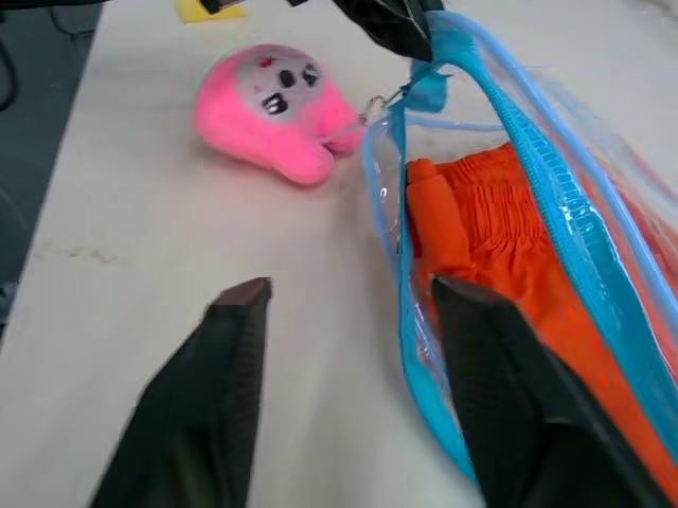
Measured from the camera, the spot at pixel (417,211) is 201 mm away.
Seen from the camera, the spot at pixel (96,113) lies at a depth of 286 mm.
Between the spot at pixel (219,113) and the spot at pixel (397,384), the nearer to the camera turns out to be the spot at pixel (397,384).
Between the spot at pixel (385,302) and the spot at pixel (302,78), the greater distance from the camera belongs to the spot at pixel (302,78).
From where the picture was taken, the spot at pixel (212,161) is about 267 mm away.
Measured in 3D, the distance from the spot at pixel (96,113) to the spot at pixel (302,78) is 148 mm.
